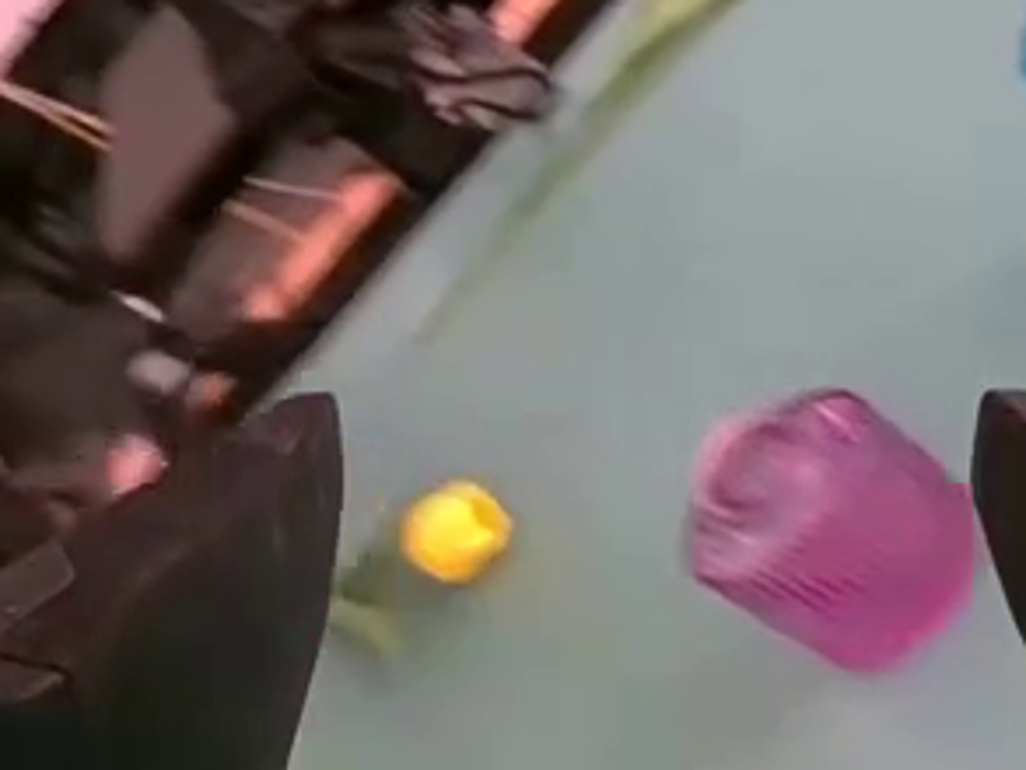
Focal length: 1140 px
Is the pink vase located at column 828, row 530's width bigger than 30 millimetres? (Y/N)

Y

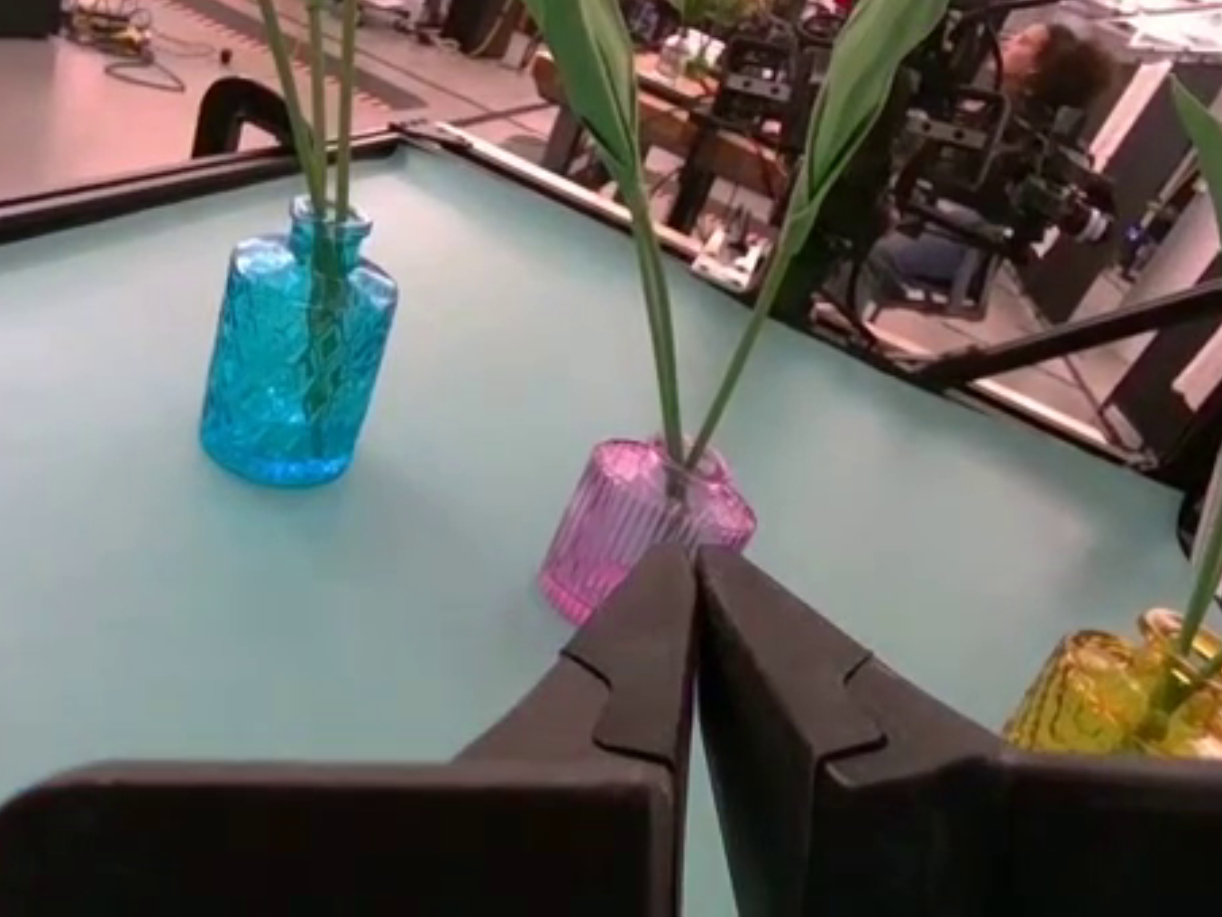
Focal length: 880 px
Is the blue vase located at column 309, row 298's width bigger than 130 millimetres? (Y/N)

N

